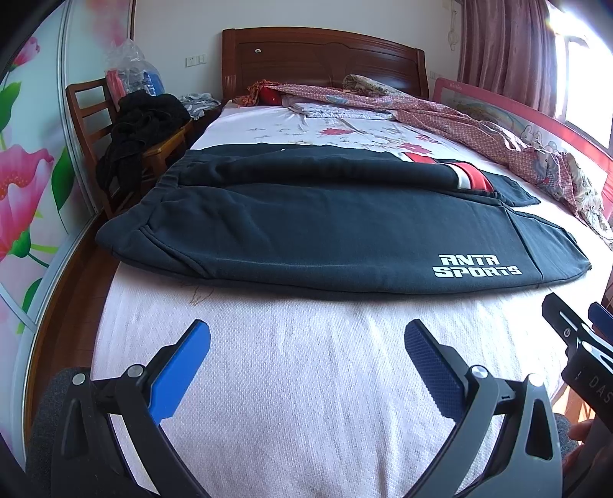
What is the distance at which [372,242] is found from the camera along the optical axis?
0.237 metres

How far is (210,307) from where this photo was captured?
174 mm

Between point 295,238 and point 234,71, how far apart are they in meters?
1.711

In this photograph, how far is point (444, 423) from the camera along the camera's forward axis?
11.1 centimetres

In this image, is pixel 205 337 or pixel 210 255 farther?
pixel 210 255

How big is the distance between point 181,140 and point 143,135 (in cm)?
26.2

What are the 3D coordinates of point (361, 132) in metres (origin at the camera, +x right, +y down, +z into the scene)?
(0.172, -0.385, 0.643)

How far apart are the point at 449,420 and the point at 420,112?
120.7 cm

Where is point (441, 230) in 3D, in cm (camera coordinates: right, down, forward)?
(17.2, -3.5, 26.3)

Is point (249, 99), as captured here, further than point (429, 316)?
Yes

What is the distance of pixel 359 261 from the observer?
0.705ft

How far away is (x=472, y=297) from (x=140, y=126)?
1057mm

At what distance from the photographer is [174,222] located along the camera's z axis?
242 mm

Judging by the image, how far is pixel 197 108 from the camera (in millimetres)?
1183

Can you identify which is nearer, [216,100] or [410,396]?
[410,396]

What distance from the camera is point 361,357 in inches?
5.96

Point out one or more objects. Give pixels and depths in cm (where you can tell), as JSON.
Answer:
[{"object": "chair", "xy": [88, 126]}, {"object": "pants", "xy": [330, 230], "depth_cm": 25.0}, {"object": "bed", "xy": [307, 383], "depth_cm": 13.7}]

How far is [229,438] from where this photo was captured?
10.5 cm
